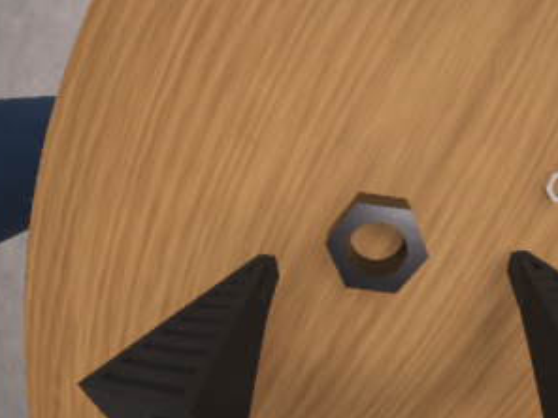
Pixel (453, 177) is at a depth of 11 cm.
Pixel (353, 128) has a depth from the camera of 12 cm.
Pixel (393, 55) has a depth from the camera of 11 cm.
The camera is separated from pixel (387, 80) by 11 cm.
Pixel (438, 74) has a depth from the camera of 11 cm.
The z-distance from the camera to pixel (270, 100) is 12 cm.
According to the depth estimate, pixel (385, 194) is 12 cm from the camera.
